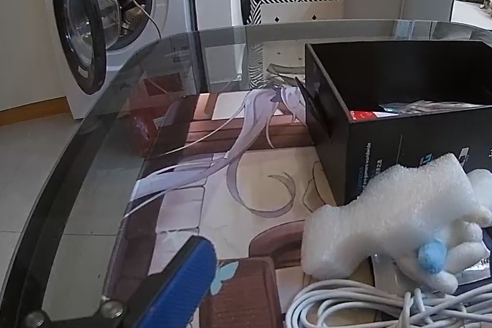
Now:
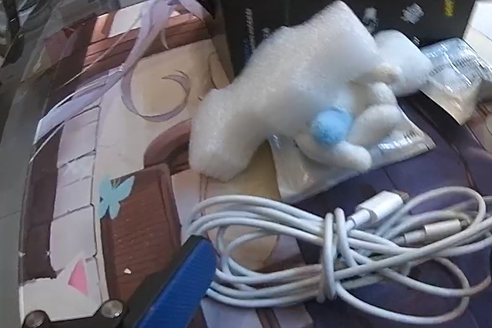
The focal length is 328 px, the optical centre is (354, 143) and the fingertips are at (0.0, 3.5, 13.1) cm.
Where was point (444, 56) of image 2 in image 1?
out of view
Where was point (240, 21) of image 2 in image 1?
[360, 152]
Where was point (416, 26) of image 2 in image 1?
out of view
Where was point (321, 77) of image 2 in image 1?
[431, 217]
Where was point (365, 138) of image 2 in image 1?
[456, 267]
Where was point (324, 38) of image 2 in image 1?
[438, 187]
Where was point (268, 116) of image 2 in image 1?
[383, 242]
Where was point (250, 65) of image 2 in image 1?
[367, 194]
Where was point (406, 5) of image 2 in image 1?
out of view
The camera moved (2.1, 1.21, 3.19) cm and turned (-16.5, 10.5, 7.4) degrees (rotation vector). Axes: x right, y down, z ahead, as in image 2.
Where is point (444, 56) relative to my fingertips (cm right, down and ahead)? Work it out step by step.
Match in image 1: out of view, so can't triangulate
Depth by eye ≈ 21.3 cm
Right of the camera ≈ 6.2 cm
Down from the camera ≈ -6.0 cm
Offset = (right, down, depth) − fingertips = (6.2, -6.0, 21.3) − (0.0, 3.5, 13.1) = (6.2, -9.5, 8.2) cm
Is that point where the fingertips would close? no
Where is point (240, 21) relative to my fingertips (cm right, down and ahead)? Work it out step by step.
Match in image 1: (360, 152)
Lens distortion: too large to triangulate
Depth by eye ≈ 13.7 cm
Right of the camera ≈ -5.2 cm
Down from the camera ≈ -5.6 cm
Offset = (right, down, depth) − fingertips = (-5.2, -5.6, 13.7) − (0.0, 3.5, 13.1) = (-5.2, -9.1, 0.6) cm
Is that point where the fingertips would close? no
